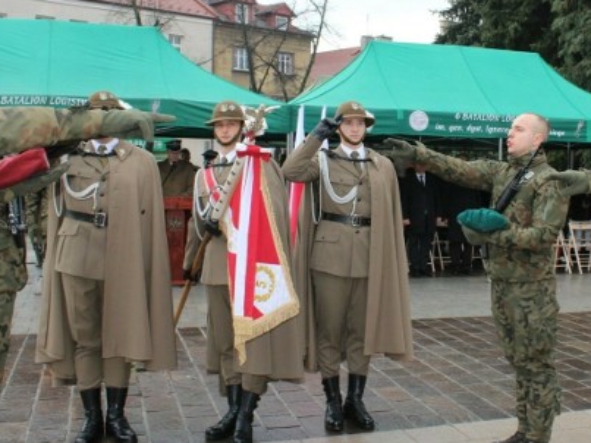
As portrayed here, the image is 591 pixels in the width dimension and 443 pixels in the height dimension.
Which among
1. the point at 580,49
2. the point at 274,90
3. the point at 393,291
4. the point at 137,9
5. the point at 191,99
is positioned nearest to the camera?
the point at 393,291

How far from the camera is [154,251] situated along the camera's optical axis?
4.81m

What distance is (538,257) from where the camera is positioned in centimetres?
424

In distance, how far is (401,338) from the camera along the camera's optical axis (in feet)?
16.5

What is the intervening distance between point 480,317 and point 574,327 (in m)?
1.14

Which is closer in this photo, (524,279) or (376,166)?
(524,279)

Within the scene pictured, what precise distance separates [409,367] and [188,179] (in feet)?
20.6

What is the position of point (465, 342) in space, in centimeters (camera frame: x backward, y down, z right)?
(-764, 123, 173)

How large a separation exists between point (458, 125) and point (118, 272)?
8028 millimetres

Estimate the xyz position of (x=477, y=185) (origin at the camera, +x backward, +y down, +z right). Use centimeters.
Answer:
(-473, -23, 115)

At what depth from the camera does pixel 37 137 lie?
2.39m

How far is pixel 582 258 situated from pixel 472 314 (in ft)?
20.0

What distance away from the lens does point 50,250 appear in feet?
15.7

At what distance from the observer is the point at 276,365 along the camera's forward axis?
15.7ft

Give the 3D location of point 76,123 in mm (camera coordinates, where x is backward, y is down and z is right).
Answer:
(-2440, -306, -683)

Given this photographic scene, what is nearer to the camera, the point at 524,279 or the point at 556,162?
the point at 524,279

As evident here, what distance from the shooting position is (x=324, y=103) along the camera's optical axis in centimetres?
1084

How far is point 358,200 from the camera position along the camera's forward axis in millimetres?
5056

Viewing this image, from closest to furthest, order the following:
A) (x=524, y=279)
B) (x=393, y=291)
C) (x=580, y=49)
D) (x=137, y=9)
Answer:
(x=524, y=279) → (x=393, y=291) → (x=580, y=49) → (x=137, y=9)

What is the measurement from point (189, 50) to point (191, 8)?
2.59 m

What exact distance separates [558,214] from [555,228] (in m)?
0.08

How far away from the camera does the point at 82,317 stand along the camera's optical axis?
4639 millimetres

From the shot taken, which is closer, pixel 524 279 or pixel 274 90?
pixel 524 279
